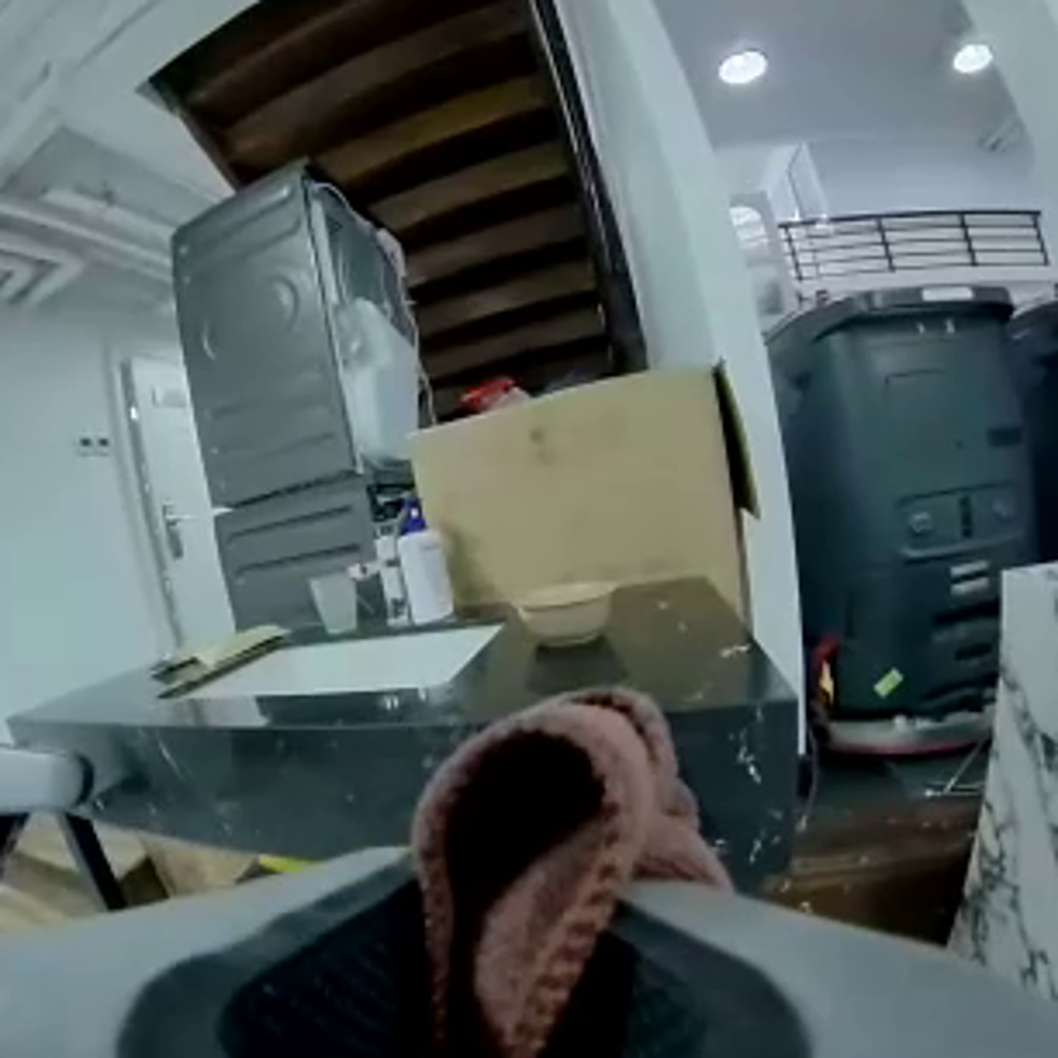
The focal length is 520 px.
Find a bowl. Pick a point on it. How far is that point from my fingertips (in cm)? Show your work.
Where the fingertips would meet: pixel (431, 843), depth: about 10.7 cm
Bowl: pixel (565, 613), depth: about 53.9 cm
Forward = object depth - fingertip depth = 53.9 - 10.7 = 43.2 cm
Right of the fingertips: about 11.3 cm
Down from the fingertips: about -3.6 cm
Total distance = sqrt(forward^2 + right^2 + down^2) = sqrt(43.2^2 + 11.3^2 + (-3.6)^2) = 44.8 cm
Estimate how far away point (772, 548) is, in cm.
92.1
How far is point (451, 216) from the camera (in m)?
1.840
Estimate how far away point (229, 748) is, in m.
0.482
